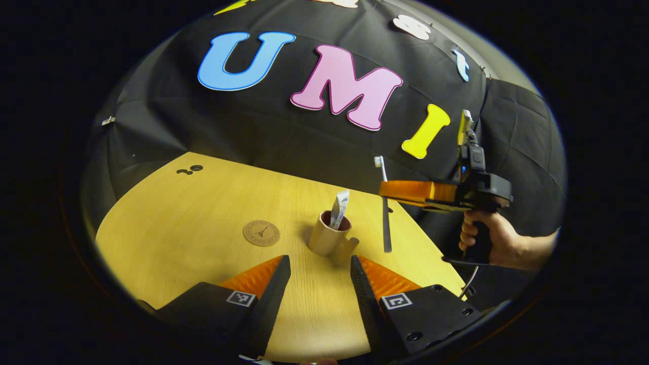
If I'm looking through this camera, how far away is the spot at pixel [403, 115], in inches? 21.5
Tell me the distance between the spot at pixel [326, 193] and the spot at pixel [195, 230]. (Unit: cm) 49.2
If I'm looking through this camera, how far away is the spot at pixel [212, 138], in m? 0.515
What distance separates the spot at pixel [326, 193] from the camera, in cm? 64.8
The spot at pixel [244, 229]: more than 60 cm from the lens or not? No.
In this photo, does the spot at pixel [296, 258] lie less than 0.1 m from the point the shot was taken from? No.
